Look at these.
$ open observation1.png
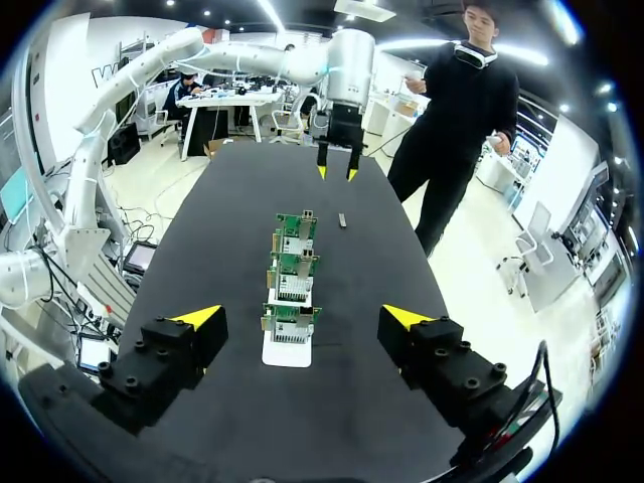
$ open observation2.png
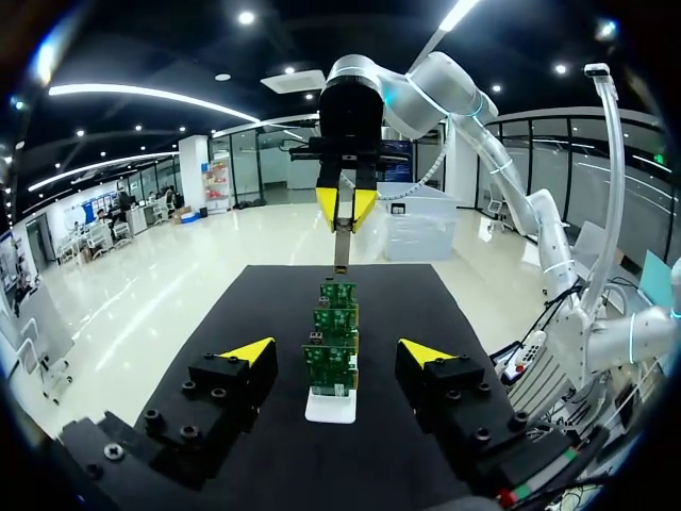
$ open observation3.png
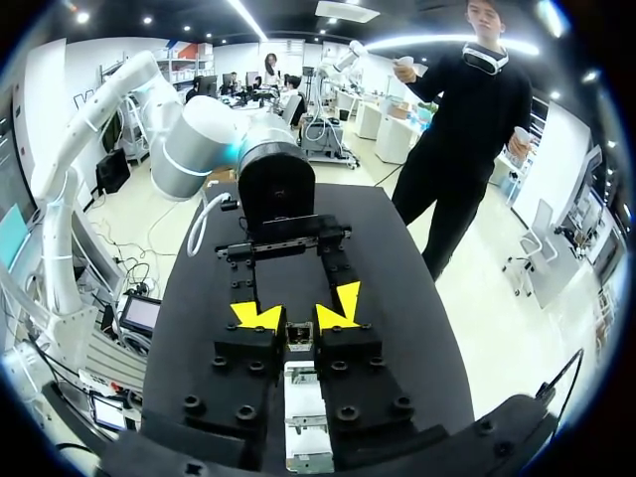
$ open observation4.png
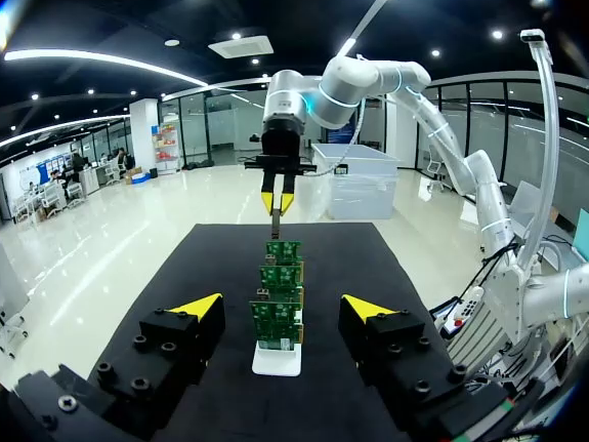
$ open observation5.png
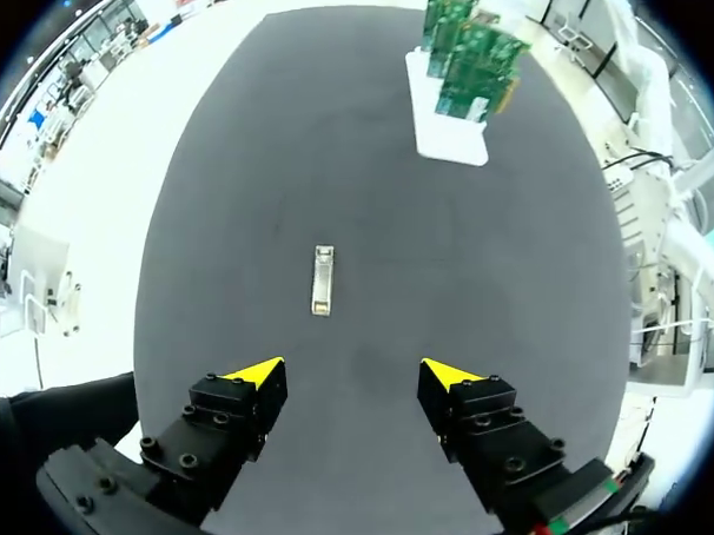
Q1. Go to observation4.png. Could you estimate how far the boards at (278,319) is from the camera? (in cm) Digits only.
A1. 26.9

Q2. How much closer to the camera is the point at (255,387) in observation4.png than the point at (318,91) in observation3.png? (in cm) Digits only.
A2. 205.1

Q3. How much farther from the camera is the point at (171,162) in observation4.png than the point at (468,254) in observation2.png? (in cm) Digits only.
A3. 228.6

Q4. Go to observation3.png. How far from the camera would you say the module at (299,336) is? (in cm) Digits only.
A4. 11.7

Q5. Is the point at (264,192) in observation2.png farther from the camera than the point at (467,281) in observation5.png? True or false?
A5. true

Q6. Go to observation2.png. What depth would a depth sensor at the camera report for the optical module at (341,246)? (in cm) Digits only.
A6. 21.1

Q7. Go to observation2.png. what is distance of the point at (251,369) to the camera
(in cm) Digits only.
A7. 7.9

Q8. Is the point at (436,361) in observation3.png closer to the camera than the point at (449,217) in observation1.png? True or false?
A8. true

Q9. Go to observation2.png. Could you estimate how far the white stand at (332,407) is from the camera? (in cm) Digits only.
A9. 30.6

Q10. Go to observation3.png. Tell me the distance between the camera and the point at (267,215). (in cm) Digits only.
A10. 18.9

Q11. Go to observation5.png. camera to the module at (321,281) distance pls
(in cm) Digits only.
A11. 20.6

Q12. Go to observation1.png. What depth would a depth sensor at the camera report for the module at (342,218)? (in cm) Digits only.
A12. 55.4

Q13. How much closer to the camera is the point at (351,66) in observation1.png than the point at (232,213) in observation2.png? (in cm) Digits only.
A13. 500.3

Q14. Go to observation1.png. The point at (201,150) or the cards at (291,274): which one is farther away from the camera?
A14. point at (201,150)

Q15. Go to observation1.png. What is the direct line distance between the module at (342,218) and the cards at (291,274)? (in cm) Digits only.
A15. 29.5

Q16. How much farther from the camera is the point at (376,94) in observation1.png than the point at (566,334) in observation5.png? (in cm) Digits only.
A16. 378.0

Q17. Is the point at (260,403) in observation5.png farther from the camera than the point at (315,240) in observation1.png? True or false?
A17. false

